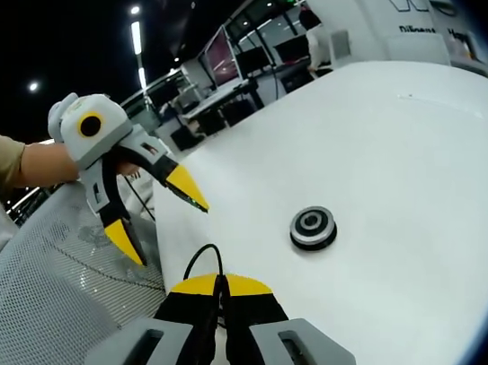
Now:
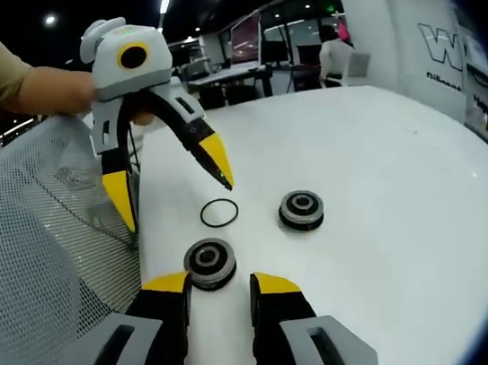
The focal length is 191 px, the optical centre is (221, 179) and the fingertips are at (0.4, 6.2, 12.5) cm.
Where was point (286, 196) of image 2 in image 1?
[294, 218]
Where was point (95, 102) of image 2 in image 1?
[81, 171]
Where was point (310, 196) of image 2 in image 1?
[317, 212]
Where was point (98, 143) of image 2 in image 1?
[93, 203]
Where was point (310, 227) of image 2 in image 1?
[325, 243]
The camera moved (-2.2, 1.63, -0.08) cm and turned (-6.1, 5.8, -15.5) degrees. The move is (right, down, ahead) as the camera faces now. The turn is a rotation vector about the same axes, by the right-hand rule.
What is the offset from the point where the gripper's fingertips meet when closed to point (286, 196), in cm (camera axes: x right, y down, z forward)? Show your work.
Same point in image 1: (294, 218)
Lens distortion: small
With the camera's turn undone = (294, 218) rotated by (6.1, -5.8, 15.5) degrees = (262, 211)
Shift in x = 262 - 286 = -24 px
Pixels from centre = 262 - 221 = 41 px
Depth = (focal length × move right - pixels from centre × move ahead) / shift = (191 × (-2.2) - 41 × (-0.08)) / (-24) = (-420.2 - (-3.28)) / (-24) = -416.92 / (-24) = 17.4 cm
Right of the camera ≈ 6.1 cm
Down from the camera ≈ 1.7 cm
Offset = (right, down, depth) - fingertips = (6.1, 1.7, 17.4) - (0.4, 6.2, 12.5) = (5.7, -4.5, 4.9) cm
If I closed now, would that point be between the fingertips? no
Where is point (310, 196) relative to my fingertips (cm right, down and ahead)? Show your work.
Same point in image 1: (317, 212)
Lens distortion: significant, but it mostly cancels in the depth
With the camera's turn undone = (317, 212) rotated by (6.1, -5.8, 15.5) degrees = (284, 211)
Shift in x = 284 - 310 = -26 px
Pixels from centre = 284 - 221 = 63 px
Depth = (focal length × move right - pixels from centre × move ahead) / shift = (191 × (-2.2) - 63 × (-0.08)) / (-26) = (-420.2 - (-5.04)) / (-26) = -415.16 / (-26) = 16.0 cm
Right of the camera ≈ 8.1 cm
Down from the camera ≈ 1.6 cm
Offset = (right, down, depth) - fingertips = (8.1, 1.6, 16.0) - (0.4, 6.2, 12.5) = (7.7, -4.6, 3.5) cm
If I closed now, would that point be between the fingertips? no
